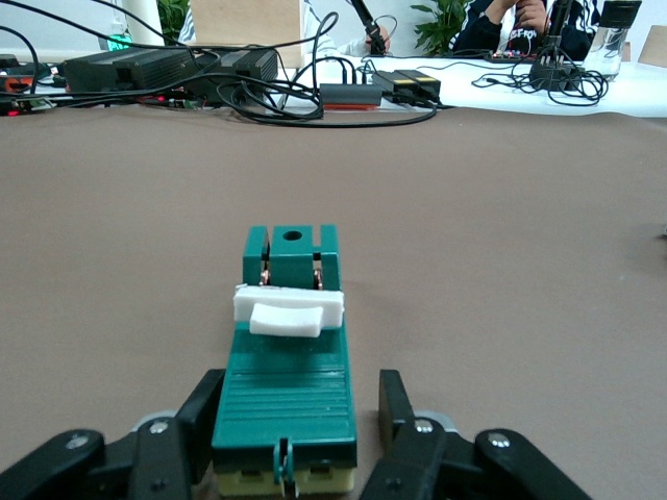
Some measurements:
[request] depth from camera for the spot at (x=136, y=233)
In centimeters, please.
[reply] 27.6 centimetres
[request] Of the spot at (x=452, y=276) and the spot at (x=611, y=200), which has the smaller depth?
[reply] the spot at (x=452, y=276)
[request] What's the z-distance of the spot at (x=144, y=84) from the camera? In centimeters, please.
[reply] 60.7 centimetres
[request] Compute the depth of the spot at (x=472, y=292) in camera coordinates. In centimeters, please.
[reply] 22.5 centimetres
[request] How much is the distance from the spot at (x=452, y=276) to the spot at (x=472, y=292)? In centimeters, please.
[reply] 1.7 centimetres
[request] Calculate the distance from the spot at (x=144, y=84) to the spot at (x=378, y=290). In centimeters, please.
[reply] 56.7 centimetres
